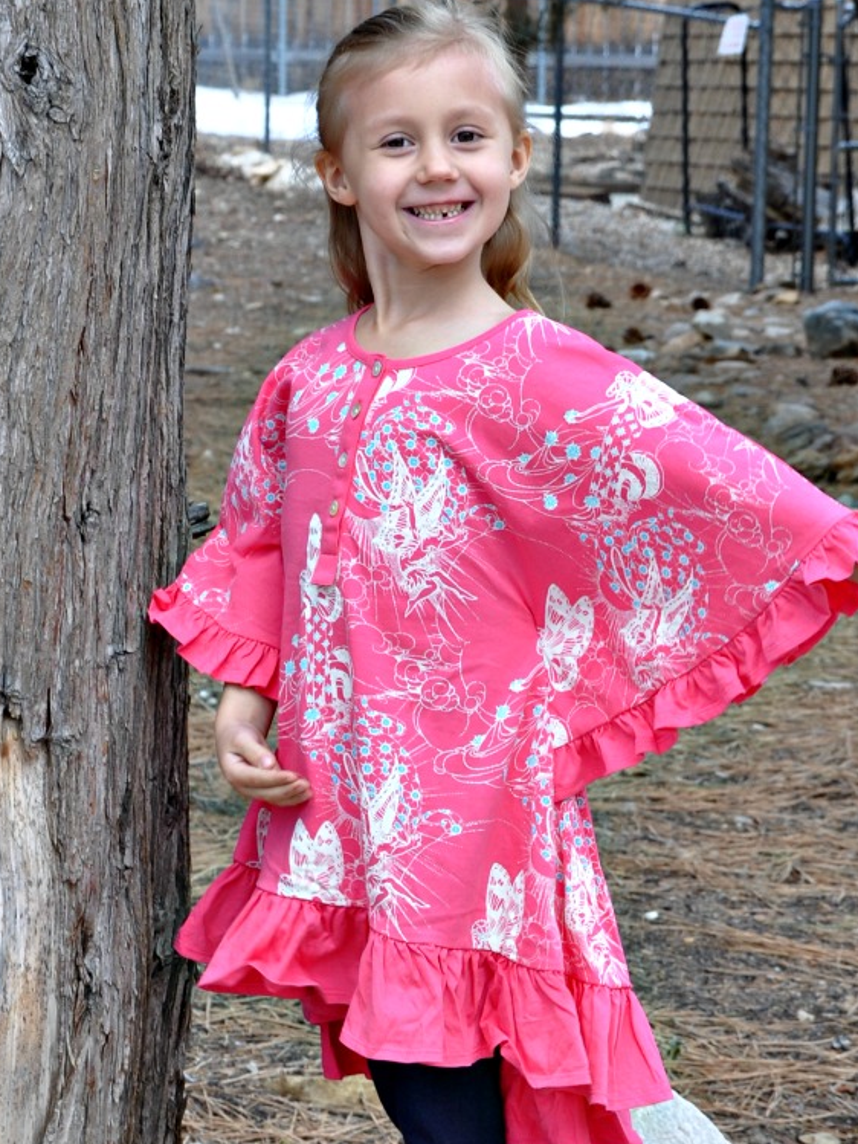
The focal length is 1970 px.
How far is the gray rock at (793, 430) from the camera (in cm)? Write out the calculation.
Edges: (760, 436), (834, 437)
True span ≈ 32.0 cm
Apparent span = sqrt((834 - 760)^2 + (437 - 436)^2) = 74 px
Depth = focal length * true span / apparent span = 1970 * 32.0 / 74 = 851.9 cm
